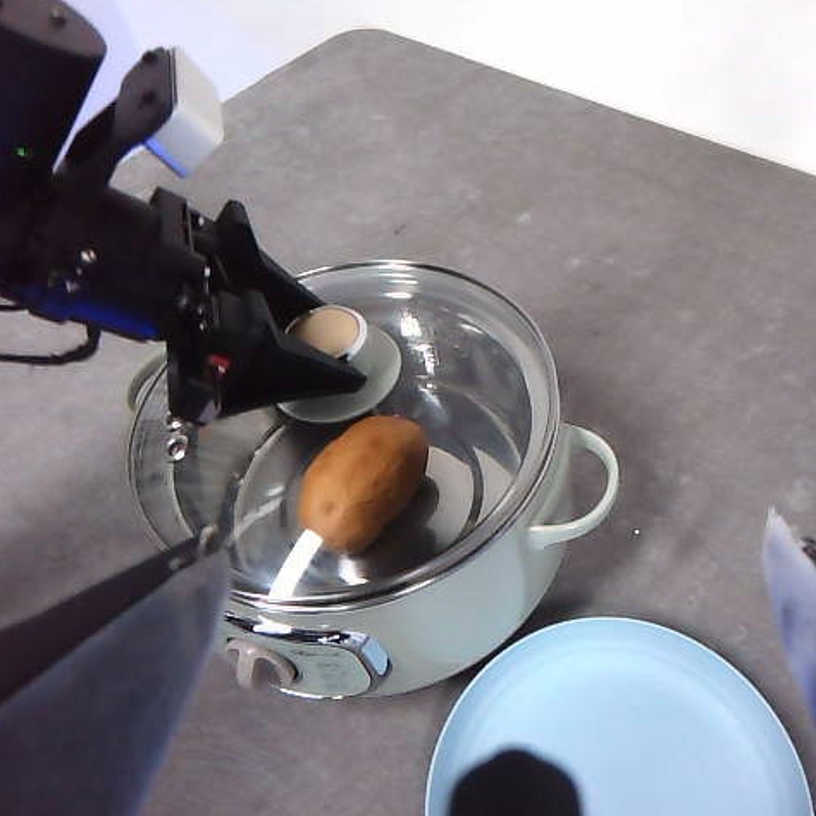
Input: In gripper-forward terms, how far away is the plate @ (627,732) from the tips? I need it in inches. Just the number.
Output: 9.1
Input: Does the lid lie closer than 20 in to the tips of the claw?
Output: Yes.
Input: Is the plate located on the left relative to the gripper in this image?
Output: No.
Input: what sideways move puts the gripper in line with the potato? I need it in inches. Just the number. Positive means right.
Output: -3.2
Input: Along the approach direction, how far must the gripper still advance to reach the potato? I need it in inches. Just the number.
Output: 11.4
